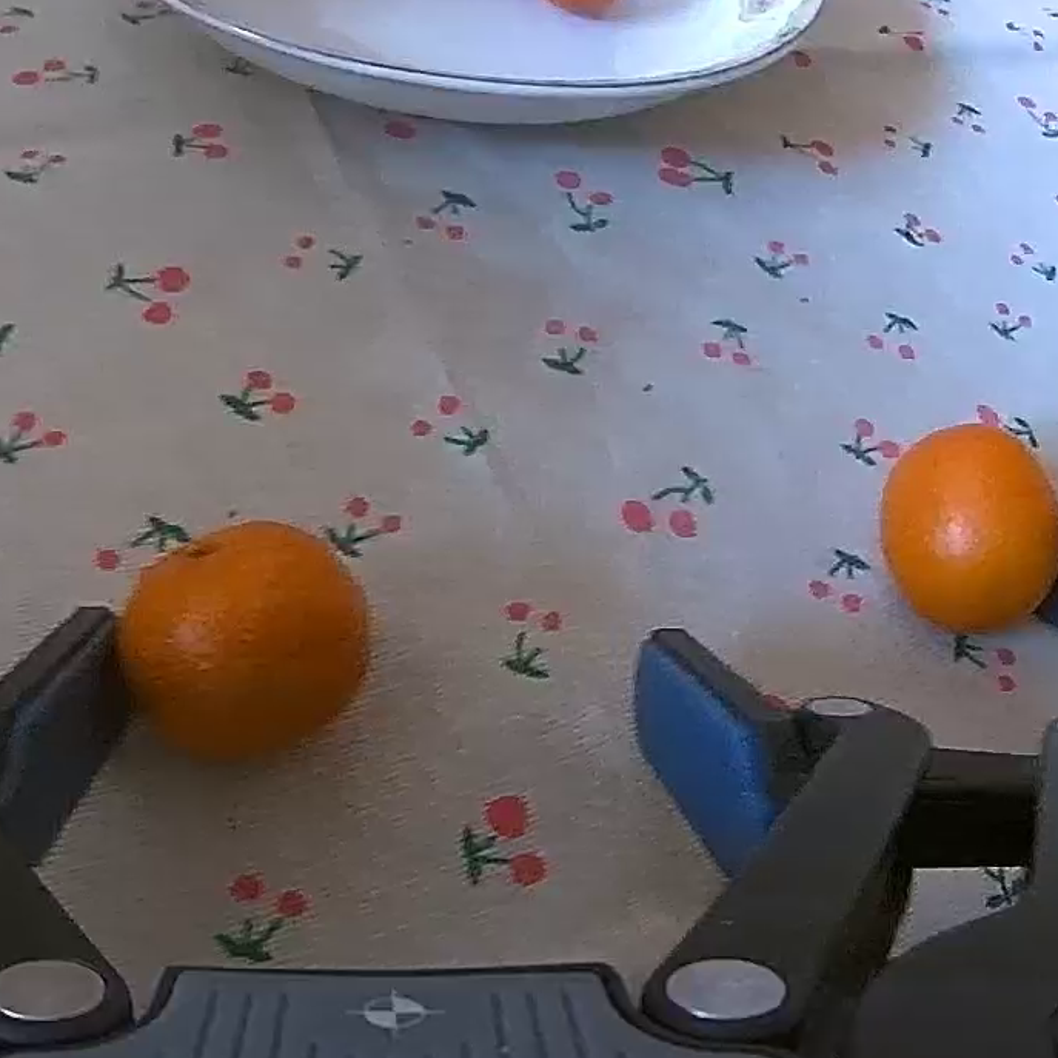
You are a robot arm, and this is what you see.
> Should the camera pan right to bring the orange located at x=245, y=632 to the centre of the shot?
no
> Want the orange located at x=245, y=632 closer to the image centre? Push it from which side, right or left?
left
